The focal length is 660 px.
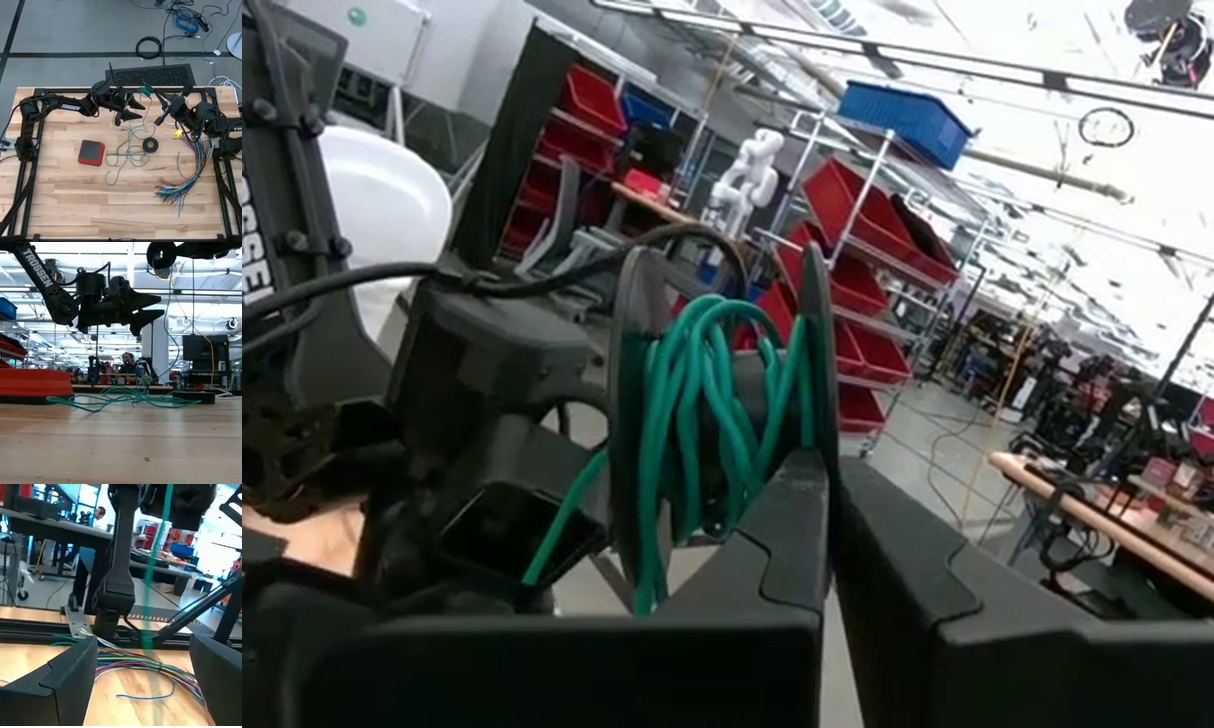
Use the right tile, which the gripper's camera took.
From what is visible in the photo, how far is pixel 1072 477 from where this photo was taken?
2.146 m

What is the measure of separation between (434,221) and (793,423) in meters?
1.819

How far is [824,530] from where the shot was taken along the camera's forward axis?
0.077 metres

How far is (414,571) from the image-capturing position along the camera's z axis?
0.232m

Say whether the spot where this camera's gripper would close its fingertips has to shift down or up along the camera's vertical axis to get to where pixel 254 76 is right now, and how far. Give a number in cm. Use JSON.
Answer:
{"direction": "up", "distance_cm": 15.7}

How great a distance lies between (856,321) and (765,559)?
330.7cm

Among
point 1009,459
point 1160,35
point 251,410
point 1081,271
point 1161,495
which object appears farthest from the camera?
point 1081,271

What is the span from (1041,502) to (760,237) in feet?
6.061

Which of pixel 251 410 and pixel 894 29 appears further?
pixel 894 29

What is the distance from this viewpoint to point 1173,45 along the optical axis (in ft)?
10.869

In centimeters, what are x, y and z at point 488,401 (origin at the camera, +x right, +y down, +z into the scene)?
(-9.4, 1.5, 26.4)

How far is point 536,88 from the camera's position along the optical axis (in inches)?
163.67

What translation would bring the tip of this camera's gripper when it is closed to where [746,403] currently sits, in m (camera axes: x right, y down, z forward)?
(-0.014, -0.012, 0.009)

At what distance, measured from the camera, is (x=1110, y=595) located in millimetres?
2033

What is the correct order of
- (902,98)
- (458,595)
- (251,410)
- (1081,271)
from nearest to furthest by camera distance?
(458,595) → (251,410) → (902,98) → (1081,271)

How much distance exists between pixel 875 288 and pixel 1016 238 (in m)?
2.417

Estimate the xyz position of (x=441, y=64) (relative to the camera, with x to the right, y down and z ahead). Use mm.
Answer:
(-1799, -1897, 4222)

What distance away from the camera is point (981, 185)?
5109mm

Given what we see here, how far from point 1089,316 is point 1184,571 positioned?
3.608 meters

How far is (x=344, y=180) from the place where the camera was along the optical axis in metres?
1.569

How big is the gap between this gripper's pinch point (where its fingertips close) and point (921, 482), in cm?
403.3

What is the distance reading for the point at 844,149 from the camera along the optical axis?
3313 mm

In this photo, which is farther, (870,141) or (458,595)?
(870,141)

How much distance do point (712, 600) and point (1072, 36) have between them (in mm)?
4582

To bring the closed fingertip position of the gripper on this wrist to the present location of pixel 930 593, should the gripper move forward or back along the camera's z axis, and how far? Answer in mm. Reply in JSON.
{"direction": "back", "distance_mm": 47}

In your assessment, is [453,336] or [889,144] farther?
[889,144]

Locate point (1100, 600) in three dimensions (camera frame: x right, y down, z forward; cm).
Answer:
(121.1, 76.8, 204.0)
